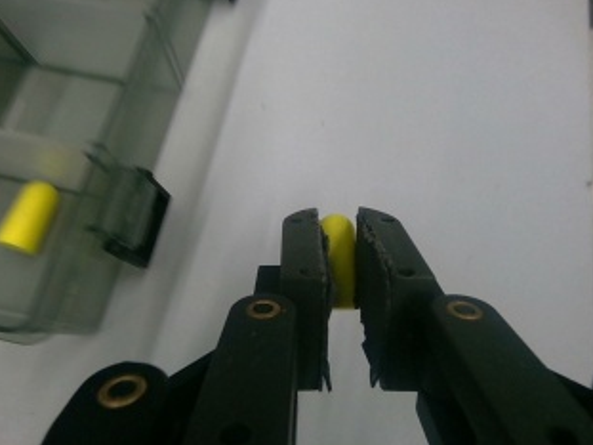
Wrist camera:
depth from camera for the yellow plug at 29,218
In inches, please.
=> about 5.4 inches
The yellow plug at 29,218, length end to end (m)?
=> about 0.025 meters
